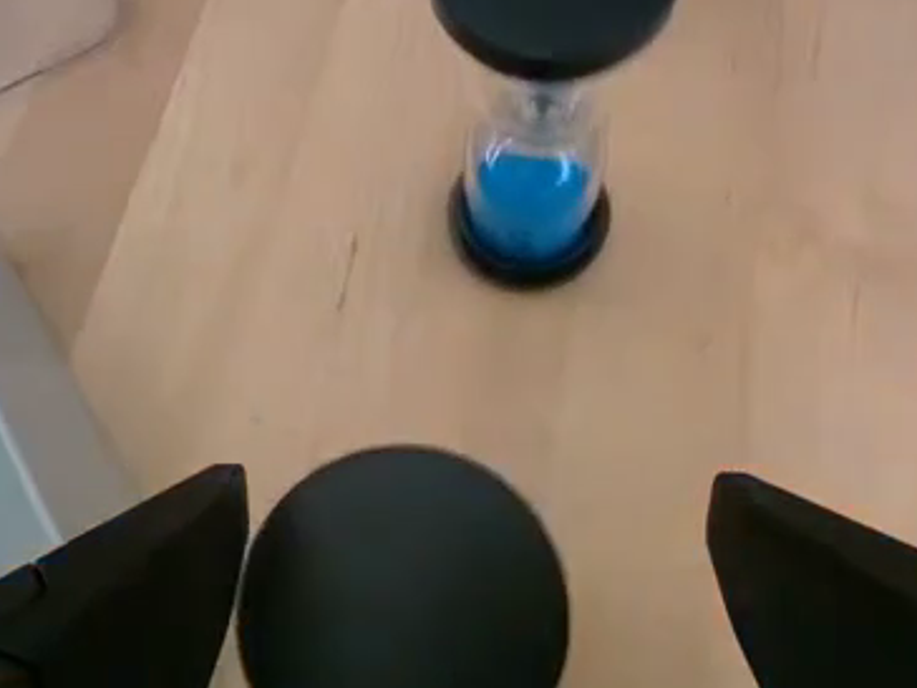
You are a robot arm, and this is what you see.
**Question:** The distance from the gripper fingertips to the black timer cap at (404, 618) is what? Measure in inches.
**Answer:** 0.7 inches

